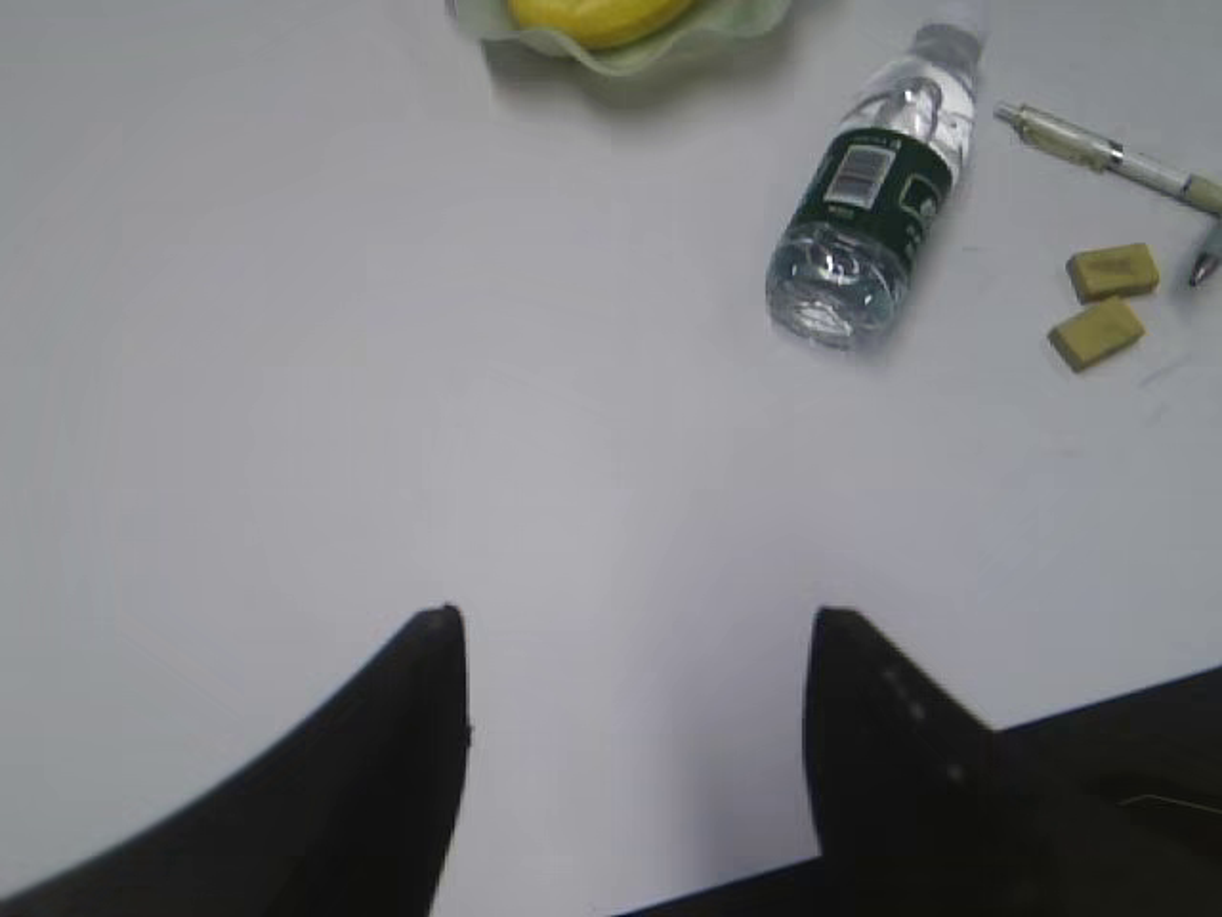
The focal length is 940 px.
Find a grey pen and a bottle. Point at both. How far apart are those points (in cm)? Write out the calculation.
Grey pen: at (1211, 253), depth: about 39.9 cm
Bottle: at (898, 153), depth: about 39.9 cm
Offset across the image: about 13.8 cm
Depth offset = 39.9 - 39.9 = 0.0 cm
Straight-line distance = sqrt(offset across the image^2 + depth offset^2) = sqrt(13.8^2 + 0.0^2) = 13.8 cm
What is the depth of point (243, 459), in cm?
43.8
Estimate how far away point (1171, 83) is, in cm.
46.4
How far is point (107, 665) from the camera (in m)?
0.41
